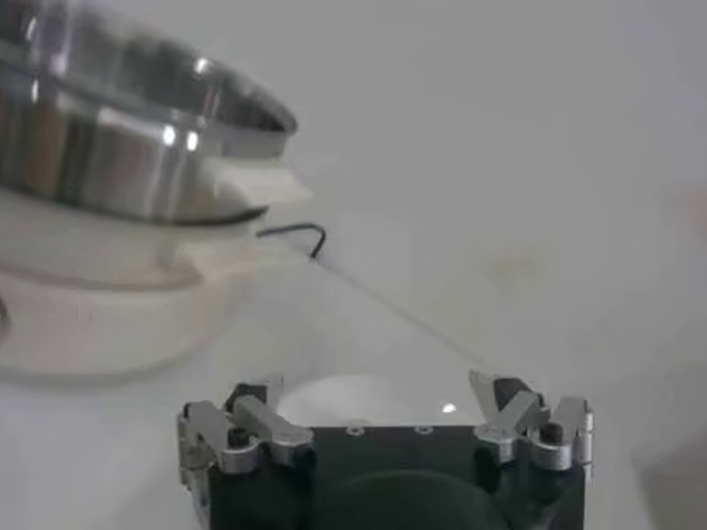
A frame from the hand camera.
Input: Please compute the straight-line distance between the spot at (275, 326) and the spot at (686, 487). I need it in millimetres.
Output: ~575 millimetres
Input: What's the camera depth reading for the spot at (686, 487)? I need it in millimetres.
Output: ~609 millimetres
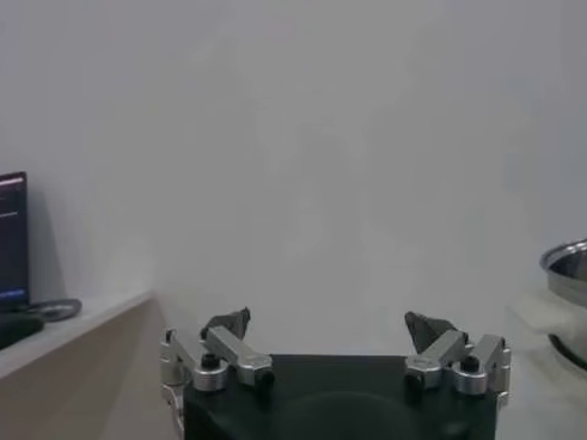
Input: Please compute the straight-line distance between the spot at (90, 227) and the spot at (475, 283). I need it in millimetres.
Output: ~719 millimetres
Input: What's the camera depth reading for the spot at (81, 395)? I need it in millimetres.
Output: ~813 millimetres
